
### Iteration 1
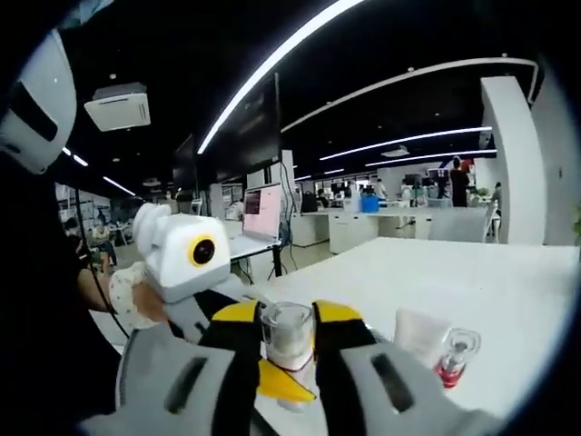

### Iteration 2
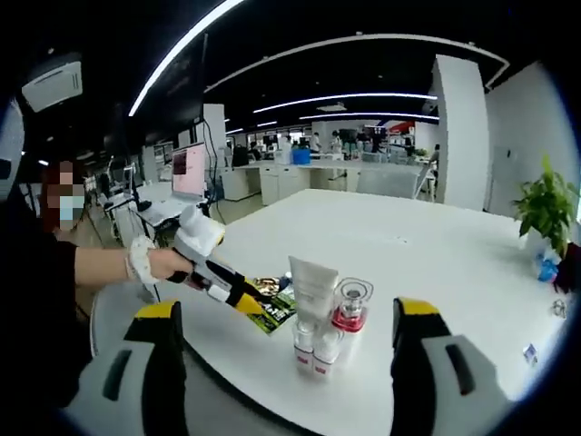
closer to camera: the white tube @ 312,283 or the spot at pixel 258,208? white tube @ 312,283
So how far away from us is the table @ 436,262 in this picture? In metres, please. 0.41
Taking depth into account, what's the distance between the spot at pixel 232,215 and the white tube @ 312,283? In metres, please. 3.04
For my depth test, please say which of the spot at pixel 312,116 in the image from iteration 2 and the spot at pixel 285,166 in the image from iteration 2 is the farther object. spot at pixel 312,116 in the image from iteration 2
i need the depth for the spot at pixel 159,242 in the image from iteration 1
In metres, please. 0.13
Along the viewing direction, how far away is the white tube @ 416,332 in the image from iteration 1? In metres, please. 0.12
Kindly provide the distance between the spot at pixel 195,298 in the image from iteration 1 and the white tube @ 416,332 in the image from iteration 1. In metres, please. 0.20
